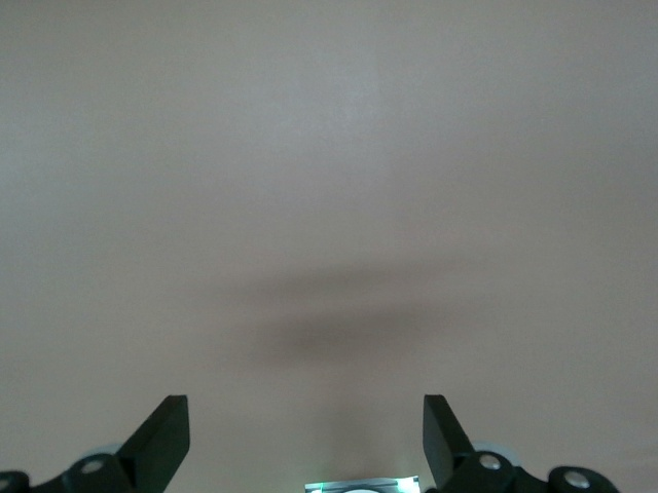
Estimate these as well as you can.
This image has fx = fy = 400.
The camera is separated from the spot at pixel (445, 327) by 615 mm.
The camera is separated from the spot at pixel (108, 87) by 564 mm.
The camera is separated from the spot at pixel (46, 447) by 671 mm.
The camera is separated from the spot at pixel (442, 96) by 554 mm.
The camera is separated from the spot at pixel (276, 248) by 600 mm.
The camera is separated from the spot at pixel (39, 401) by 656 mm.
